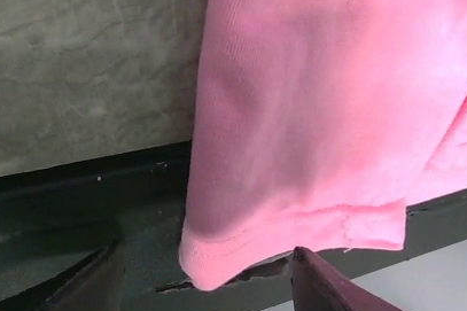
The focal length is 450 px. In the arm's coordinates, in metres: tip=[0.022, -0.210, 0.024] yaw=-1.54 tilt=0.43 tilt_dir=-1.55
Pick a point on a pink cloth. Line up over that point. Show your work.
Pink cloth: at (392, 64)
Spot straight below the gripper: (204, 248)
Offset right in the image ≈ 0.068 m
Offset up in the image ≈ 0.047 m
Image right, in the arm's axes = (cos(yaw), sin(yaw)) = (cos(-1.54), sin(-1.54)) = (0.031, -1.000)
Image up, in the arm's axes = (-sin(yaw), cos(yaw)) = (1.000, 0.031)
Move = offset right * image right + offset up * image up = 0.068 * (0.031, -1.000) + 0.047 * (1.000, 0.031) = (0.049, -0.067) m
Target = tip + move = (0.022, -0.210) + (0.049, -0.067) = (0.071, -0.277) m
Length of the move = sqrt(0.049^2 + (-0.067)^2) = 0.083 m
Lined up before the move (within 0.02 m)? 0.083 >= 0.02, so no
